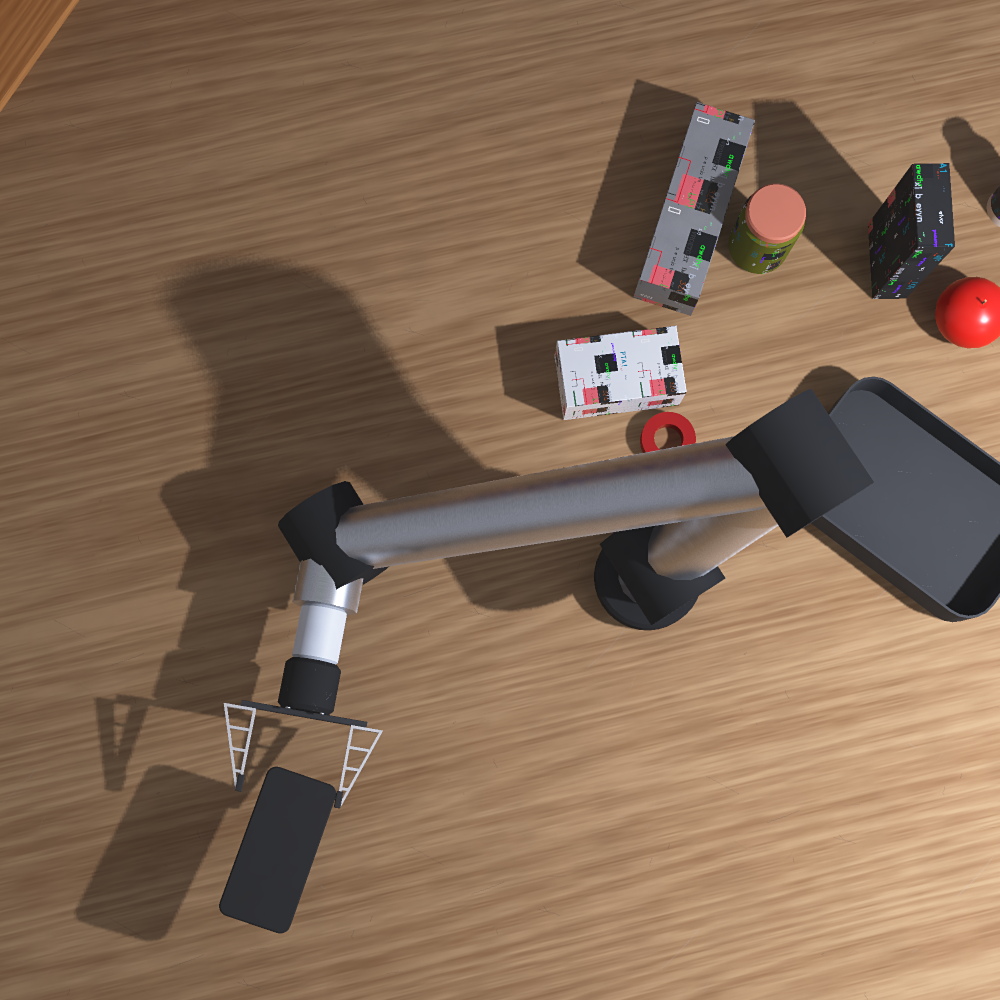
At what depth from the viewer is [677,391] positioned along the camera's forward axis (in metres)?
1.627

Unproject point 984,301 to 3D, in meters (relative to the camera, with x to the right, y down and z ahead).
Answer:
(0.516, -0.211, 1.630)

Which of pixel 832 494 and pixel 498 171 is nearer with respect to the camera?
pixel 832 494

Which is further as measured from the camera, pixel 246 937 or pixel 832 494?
pixel 246 937

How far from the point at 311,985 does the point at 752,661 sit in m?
0.576

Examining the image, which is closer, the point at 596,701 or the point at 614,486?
the point at 614,486

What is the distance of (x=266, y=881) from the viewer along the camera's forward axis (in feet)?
4.932

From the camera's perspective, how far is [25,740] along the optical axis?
5.353 feet

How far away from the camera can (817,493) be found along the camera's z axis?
4.102 feet

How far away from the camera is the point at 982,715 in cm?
164.3

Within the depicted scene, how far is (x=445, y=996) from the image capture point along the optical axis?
1594mm

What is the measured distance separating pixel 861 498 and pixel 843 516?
0.029m

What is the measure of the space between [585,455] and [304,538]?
0.332 meters

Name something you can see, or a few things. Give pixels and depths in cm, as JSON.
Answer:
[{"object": "jar", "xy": [767, 228], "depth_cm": 160.4}, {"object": "box", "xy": [694, 209], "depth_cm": 165.4}]

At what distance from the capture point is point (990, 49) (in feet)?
5.777

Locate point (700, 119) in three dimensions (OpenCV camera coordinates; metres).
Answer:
(0.219, -0.415, 1.670)

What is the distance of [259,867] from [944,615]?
76.0 cm

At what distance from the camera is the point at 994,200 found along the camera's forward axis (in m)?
1.704
